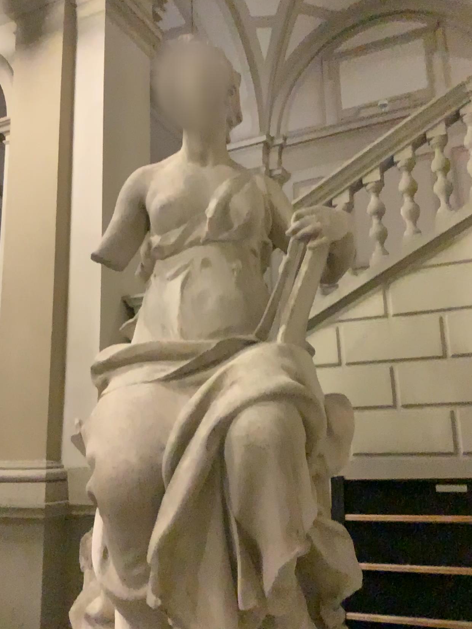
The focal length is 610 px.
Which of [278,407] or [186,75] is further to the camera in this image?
[186,75]

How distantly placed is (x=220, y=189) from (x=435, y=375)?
75.6 inches

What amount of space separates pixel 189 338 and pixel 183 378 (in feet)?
0.64

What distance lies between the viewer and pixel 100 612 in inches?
109

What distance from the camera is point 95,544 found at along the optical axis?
229cm

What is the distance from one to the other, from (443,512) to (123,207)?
2.30 m

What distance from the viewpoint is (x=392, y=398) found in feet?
13.0

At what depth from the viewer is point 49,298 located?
15.7 ft

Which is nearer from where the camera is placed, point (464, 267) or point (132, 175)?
point (132, 175)

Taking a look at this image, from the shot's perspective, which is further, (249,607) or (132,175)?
(132,175)

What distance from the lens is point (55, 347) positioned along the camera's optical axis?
4.70 meters

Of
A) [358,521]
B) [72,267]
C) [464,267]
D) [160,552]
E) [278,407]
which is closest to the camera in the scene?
[160,552]

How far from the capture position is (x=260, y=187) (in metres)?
2.98

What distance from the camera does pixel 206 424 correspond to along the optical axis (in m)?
2.08

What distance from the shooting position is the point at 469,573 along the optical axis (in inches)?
122

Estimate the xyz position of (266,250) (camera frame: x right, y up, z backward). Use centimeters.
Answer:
(14, 30, -288)

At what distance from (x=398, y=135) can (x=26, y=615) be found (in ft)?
13.8

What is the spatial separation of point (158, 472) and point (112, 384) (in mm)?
529

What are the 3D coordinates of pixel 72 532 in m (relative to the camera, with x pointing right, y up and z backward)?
(-1.18, -1.57, -4.44)

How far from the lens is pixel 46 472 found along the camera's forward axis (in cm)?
442

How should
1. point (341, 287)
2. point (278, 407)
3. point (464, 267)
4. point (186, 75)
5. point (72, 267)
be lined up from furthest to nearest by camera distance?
point (72, 267)
point (341, 287)
point (464, 267)
point (186, 75)
point (278, 407)

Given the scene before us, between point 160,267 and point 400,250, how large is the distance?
1.96 m

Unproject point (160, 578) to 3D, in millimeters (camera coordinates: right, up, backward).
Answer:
(-232, -817, -1912)
